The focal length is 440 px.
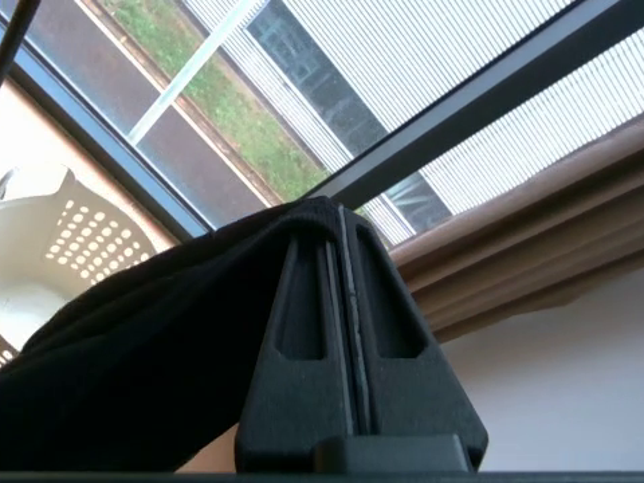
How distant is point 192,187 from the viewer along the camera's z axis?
4.384ft

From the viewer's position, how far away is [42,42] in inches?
44.53

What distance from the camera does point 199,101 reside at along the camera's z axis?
1.173m

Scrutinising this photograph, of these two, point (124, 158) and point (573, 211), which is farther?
point (124, 158)

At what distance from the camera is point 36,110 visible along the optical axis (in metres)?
1.088

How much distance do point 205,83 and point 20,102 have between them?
18.64 inches

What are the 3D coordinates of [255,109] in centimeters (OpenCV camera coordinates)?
(-17.9, -35.6, 115.8)

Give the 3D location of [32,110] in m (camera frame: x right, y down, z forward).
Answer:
(-0.751, -0.341, 1.078)

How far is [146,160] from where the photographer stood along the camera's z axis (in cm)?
126.5

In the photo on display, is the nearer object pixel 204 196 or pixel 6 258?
pixel 6 258

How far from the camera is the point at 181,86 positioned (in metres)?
1.157

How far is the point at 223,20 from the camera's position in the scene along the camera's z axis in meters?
1.026

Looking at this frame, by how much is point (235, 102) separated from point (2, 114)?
576 mm

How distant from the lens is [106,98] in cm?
121.8

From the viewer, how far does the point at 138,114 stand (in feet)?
4.051

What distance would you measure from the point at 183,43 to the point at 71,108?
360 millimetres

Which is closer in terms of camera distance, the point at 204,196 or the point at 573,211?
the point at 573,211

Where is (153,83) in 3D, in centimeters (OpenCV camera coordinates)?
(-46.4, -43.5, 116.8)

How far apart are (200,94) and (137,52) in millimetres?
193

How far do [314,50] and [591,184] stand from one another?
2.162ft

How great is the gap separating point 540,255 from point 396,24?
58.2 centimetres
